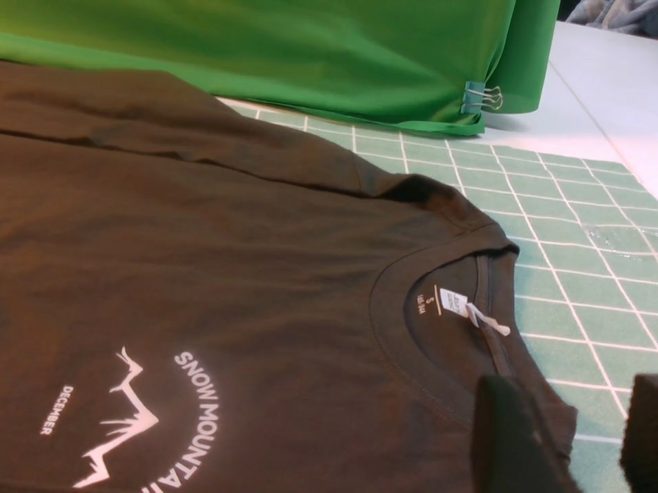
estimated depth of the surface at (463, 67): 0.623 meters
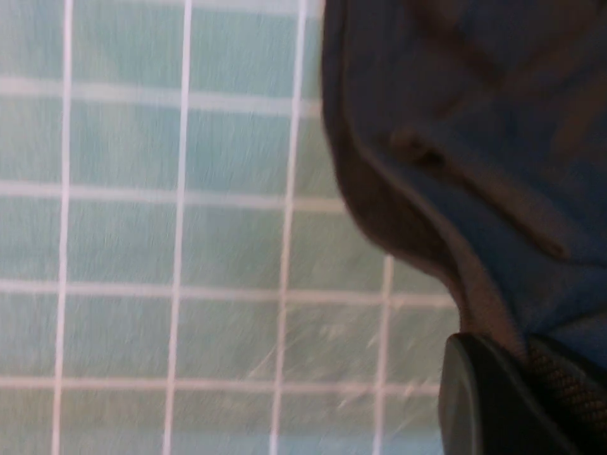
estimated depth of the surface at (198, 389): 0.256 meters
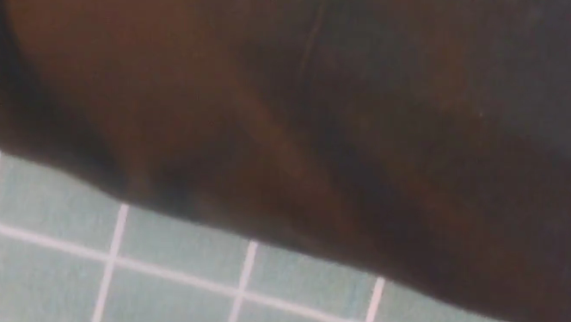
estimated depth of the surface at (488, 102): 0.259 meters
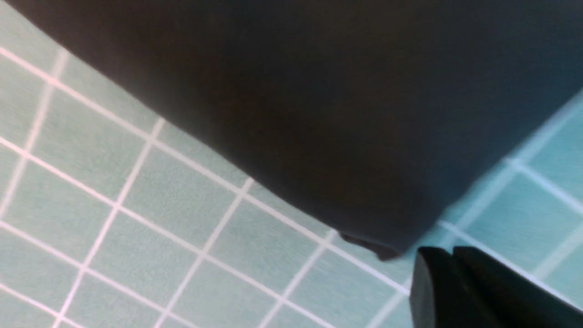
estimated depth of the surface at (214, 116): 0.174 meters
